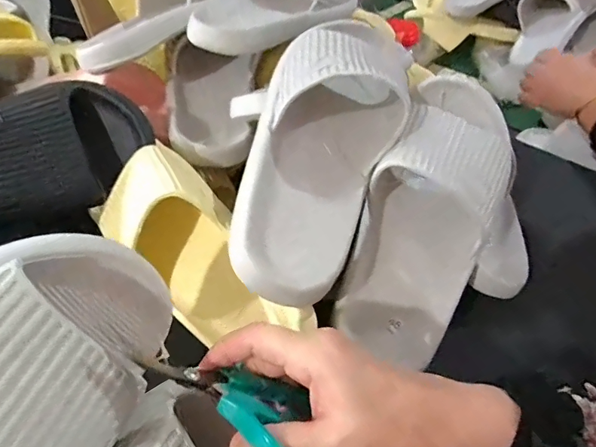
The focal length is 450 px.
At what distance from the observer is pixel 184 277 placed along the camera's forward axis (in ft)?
1.243

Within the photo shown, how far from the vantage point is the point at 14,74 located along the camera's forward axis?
585 mm

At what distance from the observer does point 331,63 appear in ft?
1.187

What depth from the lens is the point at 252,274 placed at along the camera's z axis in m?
0.315

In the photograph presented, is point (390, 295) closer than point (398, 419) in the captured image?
No

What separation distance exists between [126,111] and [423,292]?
300 mm

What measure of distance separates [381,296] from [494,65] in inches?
29.91

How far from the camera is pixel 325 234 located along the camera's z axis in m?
0.347

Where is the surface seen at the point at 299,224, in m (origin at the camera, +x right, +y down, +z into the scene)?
(0.001, 0.001, 0.345)

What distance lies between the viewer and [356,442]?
222 mm

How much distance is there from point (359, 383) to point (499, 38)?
39.87 inches

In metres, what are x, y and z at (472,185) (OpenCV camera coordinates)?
(0.142, -0.031, 0.372)

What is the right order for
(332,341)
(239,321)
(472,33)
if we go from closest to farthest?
(332,341) → (239,321) → (472,33)

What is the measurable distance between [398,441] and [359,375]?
3.7cm

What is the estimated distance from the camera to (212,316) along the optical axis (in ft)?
1.187

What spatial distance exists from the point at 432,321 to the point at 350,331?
6.8 centimetres

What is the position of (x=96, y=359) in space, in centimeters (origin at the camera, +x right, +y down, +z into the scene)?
(-10.0, 6.8, 22.0)

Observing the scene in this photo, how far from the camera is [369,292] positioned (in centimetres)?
38.6

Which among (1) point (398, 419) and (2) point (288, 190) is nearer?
(1) point (398, 419)

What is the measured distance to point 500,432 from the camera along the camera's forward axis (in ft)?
0.784

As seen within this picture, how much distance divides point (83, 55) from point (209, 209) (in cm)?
25.1

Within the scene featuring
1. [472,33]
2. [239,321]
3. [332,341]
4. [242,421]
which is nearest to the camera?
[242,421]

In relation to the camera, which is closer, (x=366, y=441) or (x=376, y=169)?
(x=366, y=441)
